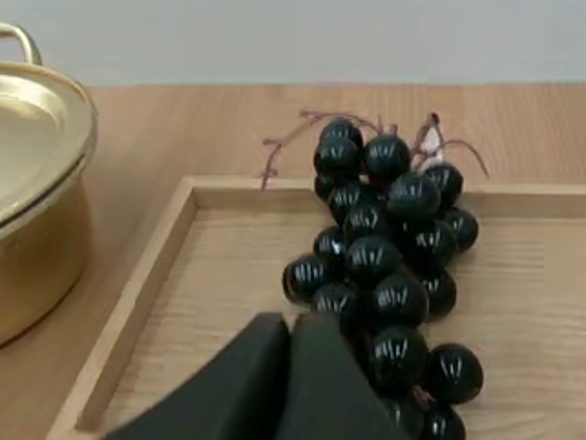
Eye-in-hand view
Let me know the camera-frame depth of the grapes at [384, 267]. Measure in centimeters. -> 26.5 cm.
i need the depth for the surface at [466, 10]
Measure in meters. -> 0.441 m.
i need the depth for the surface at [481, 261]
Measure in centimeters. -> 32.6 cm.
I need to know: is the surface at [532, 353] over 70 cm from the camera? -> No.
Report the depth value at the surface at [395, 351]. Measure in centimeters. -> 23.8 cm.
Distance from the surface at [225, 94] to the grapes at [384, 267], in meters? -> 0.268 m.
